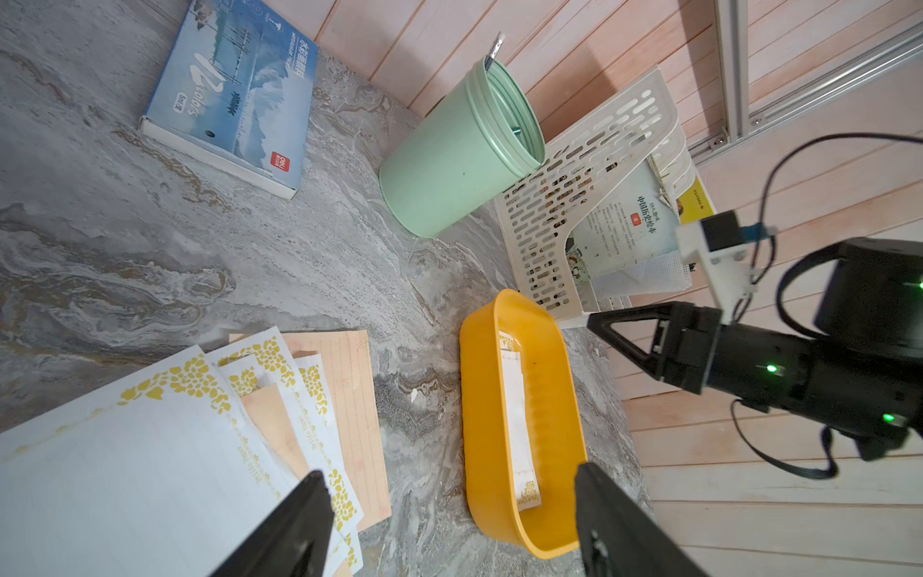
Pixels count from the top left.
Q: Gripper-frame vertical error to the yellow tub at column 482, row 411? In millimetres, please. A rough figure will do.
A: down by 142
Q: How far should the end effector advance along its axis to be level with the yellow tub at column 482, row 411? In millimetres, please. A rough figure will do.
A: 164
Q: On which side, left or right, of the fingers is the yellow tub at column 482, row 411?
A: right
